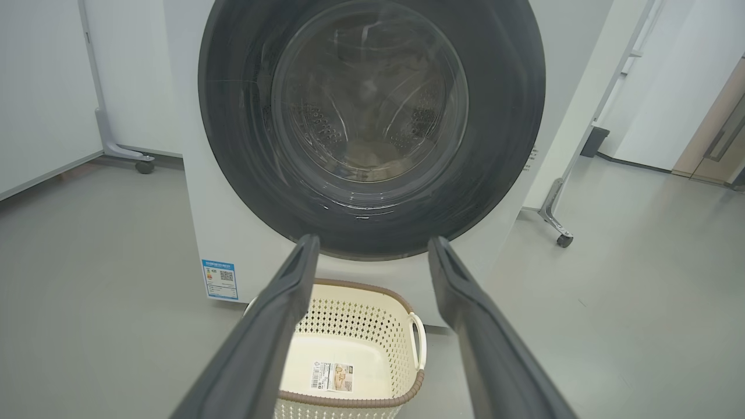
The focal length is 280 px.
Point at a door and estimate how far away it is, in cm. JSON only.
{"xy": [500, 117], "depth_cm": 40.5}
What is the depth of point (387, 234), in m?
0.50
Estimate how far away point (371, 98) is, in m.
0.46
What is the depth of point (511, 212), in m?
0.51
